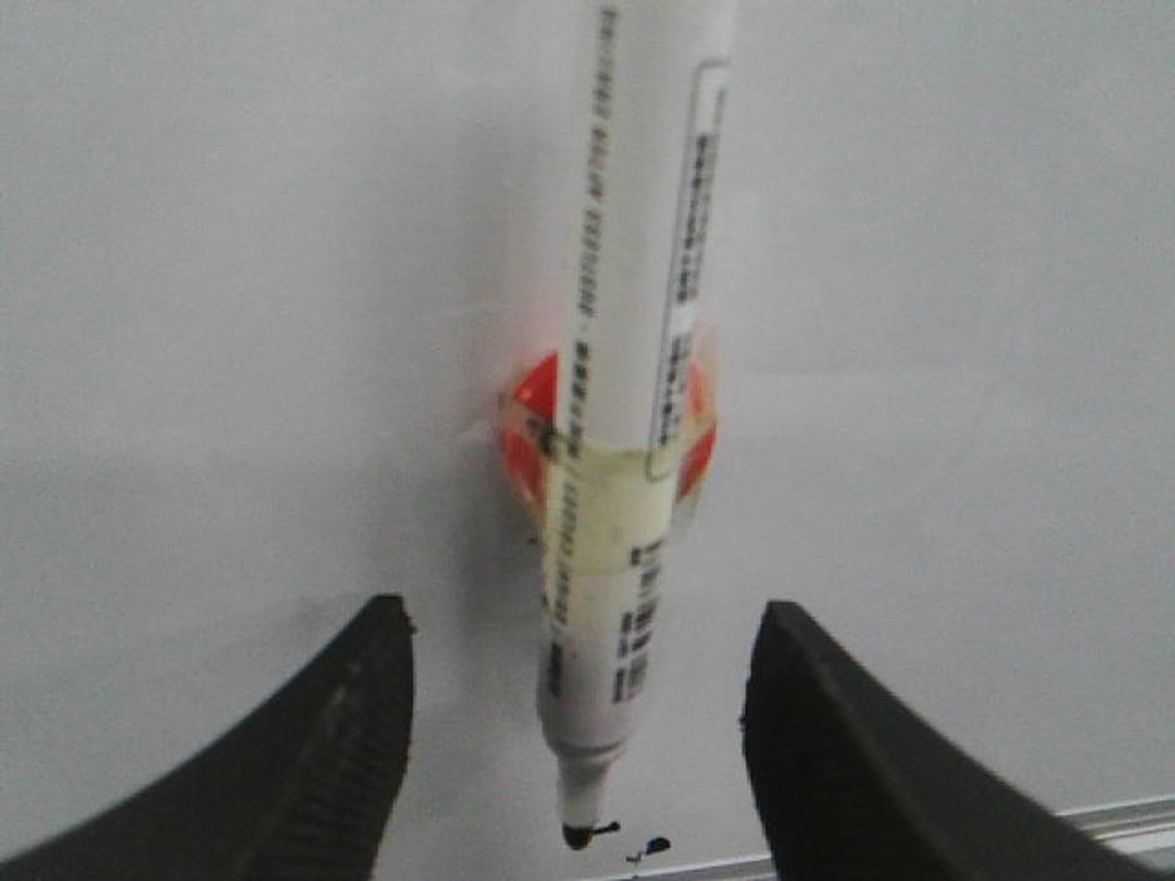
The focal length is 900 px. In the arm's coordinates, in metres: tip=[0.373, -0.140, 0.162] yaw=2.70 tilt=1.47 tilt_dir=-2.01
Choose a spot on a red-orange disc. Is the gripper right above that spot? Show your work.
Red-orange disc: at (683, 419)
Where the gripper would land: (585, 661)
Gap right in the image ~ 0.009 m
Gap up in the image ~ 0.007 m
Image right, in the arm's axes = (cos(yaw), sin(yaw)) = (cos(2.70), sin(2.70)) = (-0.904, 0.427)
Image up, in the arm's axes = (-sin(yaw), cos(yaw)) = (-0.427, -0.904)
Move = gap right * image right + gap up * image up = 0.009 * (-0.904, 0.427) + 0.007 * (-0.427, -0.904) = (-0.011, -0.002) m
Goal = tip + move = (0.373, -0.140) + (-0.011, -0.002) = (0.362, -0.142) m
Distance to move = sqrt((-0.011)**2 + (-0.002)**2) = 0.011 m
Lined up (within 0.02 m)? 0.011 < 0.02, so yes
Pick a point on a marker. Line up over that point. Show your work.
Marker: at (625, 368)
Where the gripper would land: (585, 661)
Gap right in the image ~ 0.001 m
Gap up in the image ~ 0.000 m
Image right, in the arm's axes = (cos(yaw), sin(yaw)) = (cos(2.70), sin(2.70)) = (-0.904, 0.427)
Image up, in the arm's axes = (-sin(yaw), cos(yaw)) = (-0.427, -0.904)
Move = gap right * image right + gap up * image up = 0.001 * (-0.904, 0.427) + 0.000 * (-0.427, -0.904) = (-0.001, 0.000) m
Goal = tip + move = (0.373, -0.140) + (-0.001, 0.000) = (0.372, -0.140) m
Distance to move = sqrt((-0.001)**2 + 0.000**2) = 0.001 m
Lined up before the move (within 0.02 m)? 0.001 < 0.02, so yes
